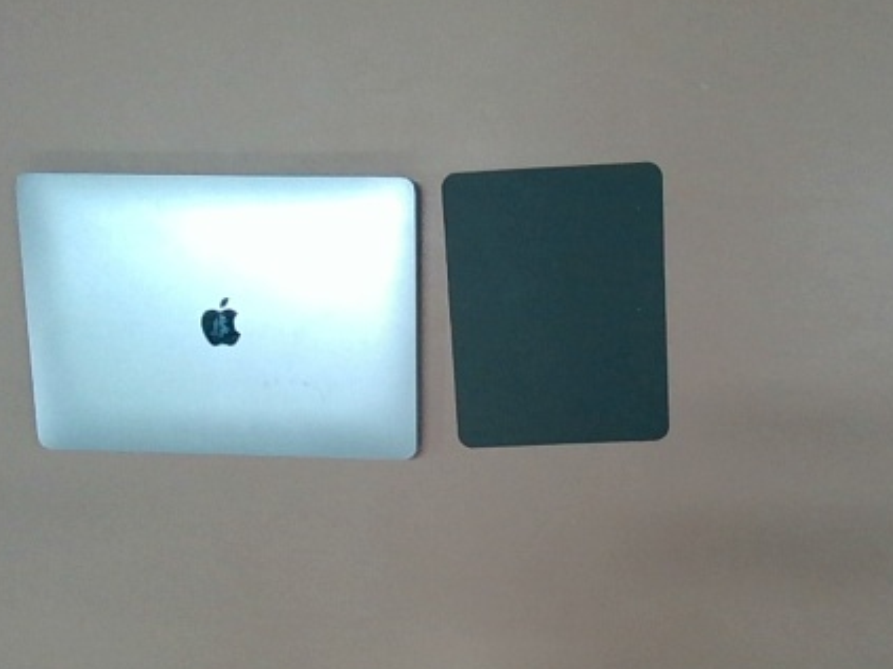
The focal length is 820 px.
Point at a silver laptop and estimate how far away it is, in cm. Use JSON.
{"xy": [218, 315], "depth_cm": 62.1}
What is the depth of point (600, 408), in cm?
63.4
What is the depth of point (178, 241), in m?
0.613
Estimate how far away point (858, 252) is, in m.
0.612
